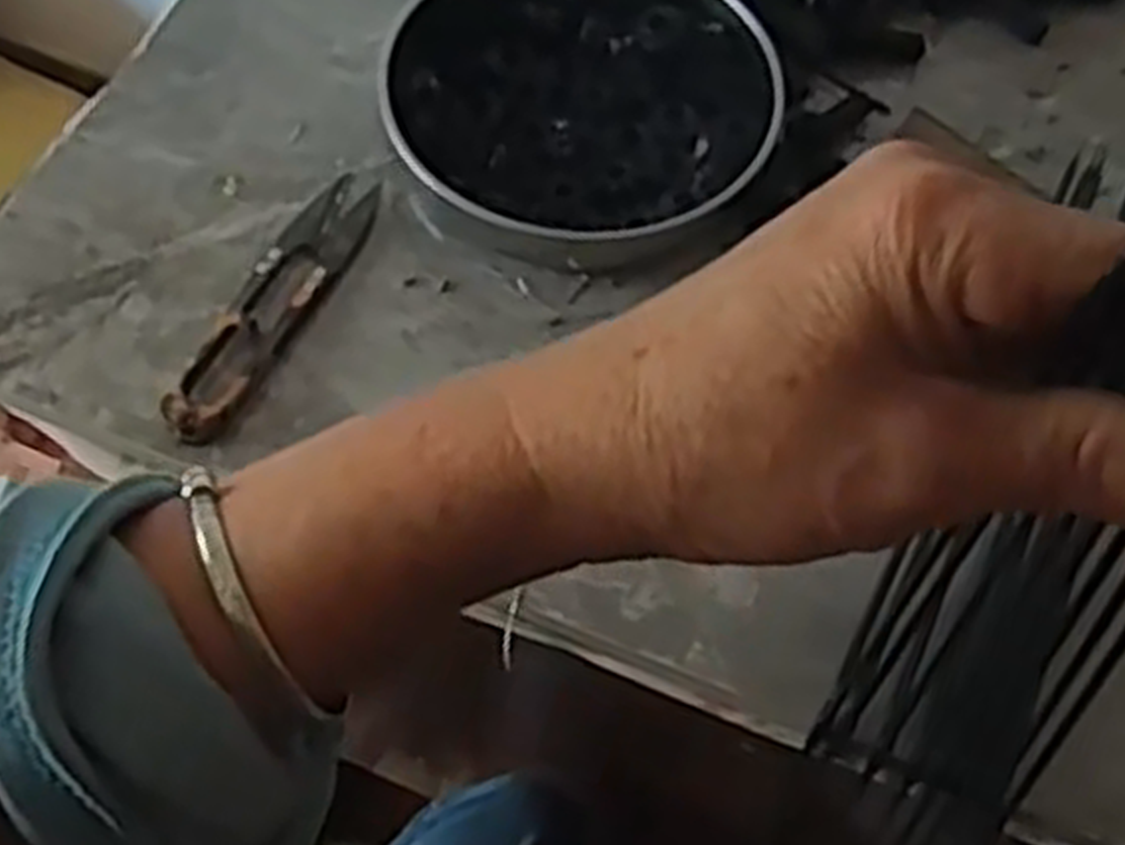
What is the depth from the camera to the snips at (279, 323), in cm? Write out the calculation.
Edge pixels: (368, 177), (176, 438)
Physical size across the view ≈ 10.8 cm
Apparent size = √((368 − 176)² + (438 − 177)²) = 324 px
Focal length ≈ 1390 px
Depth = focal length × physical size / apparent size = 1390 × 10.8 / 324 = 46.3 cm
